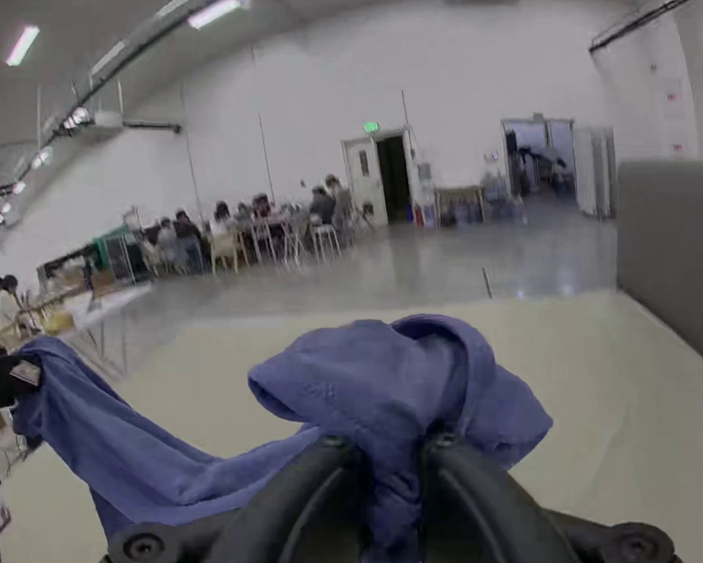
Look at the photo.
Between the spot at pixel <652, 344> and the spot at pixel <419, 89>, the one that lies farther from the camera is the spot at pixel <419, 89>.
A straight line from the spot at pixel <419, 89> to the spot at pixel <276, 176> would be 4.18 m long.
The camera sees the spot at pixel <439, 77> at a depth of 6.31 m.
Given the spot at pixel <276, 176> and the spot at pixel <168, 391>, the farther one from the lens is the spot at pixel <276, 176>.
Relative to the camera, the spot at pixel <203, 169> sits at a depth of 8.39 m.
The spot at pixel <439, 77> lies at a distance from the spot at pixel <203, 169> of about 6.79 m.
